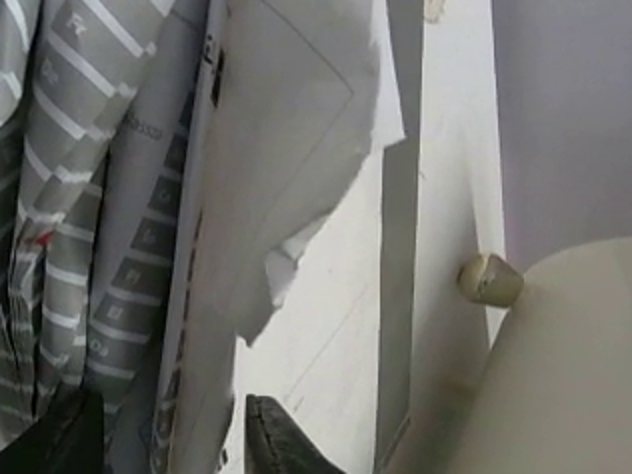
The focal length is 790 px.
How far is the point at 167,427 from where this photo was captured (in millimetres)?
149

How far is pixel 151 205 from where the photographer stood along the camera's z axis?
136 millimetres

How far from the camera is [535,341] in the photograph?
0.38 metres

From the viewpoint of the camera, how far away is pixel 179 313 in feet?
0.47

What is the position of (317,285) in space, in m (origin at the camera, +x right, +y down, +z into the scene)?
(0.000, 0.015, 0.249)

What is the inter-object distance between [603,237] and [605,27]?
0.13 m

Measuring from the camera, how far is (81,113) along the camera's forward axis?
118 millimetres

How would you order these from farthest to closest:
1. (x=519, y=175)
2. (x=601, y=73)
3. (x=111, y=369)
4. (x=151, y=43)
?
(x=519, y=175), (x=601, y=73), (x=111, y=369), (x=151, y=43)

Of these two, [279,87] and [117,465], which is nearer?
[279,87]

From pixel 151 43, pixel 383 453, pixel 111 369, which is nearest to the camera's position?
pixel 151 43

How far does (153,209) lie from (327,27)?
0.136 feet

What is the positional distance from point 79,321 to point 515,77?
306 mm

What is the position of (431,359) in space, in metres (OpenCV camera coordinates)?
(0.056, 0.060, 0.393)

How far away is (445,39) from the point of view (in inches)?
12.39

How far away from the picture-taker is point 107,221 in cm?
13.5

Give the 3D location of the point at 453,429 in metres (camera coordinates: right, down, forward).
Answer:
(0.076, 0.108, 0.448)

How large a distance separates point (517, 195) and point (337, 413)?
21.0 centimetres

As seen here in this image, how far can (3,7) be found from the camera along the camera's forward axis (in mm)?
109

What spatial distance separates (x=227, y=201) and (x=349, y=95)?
2.7 centimetres

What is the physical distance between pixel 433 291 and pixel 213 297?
24.1 cm

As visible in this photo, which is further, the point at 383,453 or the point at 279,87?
the point at 383,453

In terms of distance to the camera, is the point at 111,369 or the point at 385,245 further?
the point at 385,245

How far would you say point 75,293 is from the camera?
0.13 meters
